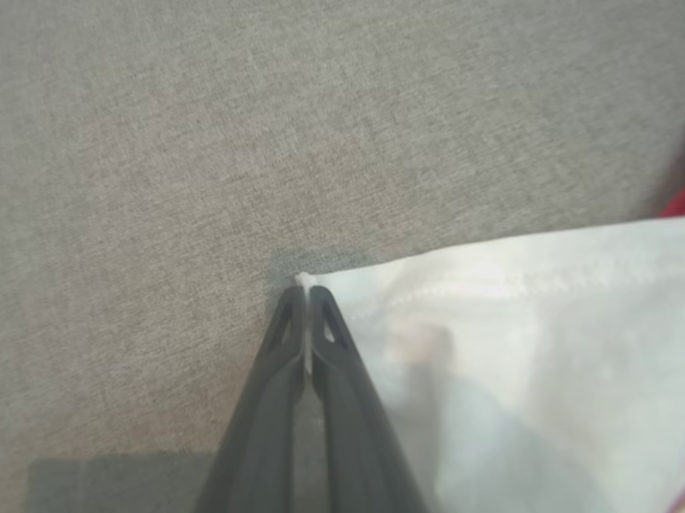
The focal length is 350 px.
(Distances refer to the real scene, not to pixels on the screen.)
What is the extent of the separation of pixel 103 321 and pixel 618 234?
0.519ft

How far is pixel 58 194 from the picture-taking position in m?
0.105

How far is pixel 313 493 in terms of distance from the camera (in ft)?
0.318

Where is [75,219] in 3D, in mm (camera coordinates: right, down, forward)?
(-86, -12, 104)

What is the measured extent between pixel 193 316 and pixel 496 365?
87 millimetres

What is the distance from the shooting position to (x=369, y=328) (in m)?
0.101

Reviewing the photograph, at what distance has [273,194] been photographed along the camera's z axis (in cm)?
11.2

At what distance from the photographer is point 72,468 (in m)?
0.091

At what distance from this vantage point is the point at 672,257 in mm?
106

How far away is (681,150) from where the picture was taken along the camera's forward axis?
13.2 cm

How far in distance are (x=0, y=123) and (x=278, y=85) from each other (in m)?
0.101

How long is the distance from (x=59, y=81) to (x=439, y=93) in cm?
13.8

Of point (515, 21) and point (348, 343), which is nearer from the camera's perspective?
point (348, 343)

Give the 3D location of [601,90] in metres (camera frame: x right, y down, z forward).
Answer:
(0.096, -0.062, 0.133)

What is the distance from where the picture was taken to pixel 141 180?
0.357 ft

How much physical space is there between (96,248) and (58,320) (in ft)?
0.080

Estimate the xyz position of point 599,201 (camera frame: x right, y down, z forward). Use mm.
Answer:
(86, -19, 123)

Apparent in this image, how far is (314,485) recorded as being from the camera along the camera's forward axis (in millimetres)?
97

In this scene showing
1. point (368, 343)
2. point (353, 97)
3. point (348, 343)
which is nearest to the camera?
point (348, 343)

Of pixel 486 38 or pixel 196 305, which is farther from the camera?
pixel 486 38

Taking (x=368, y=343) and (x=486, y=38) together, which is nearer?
(x=368, y=343)

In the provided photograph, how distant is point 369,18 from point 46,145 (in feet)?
0.413

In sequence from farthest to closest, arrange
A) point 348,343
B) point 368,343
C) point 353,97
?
point 353,97
point 368,343
point 348,343
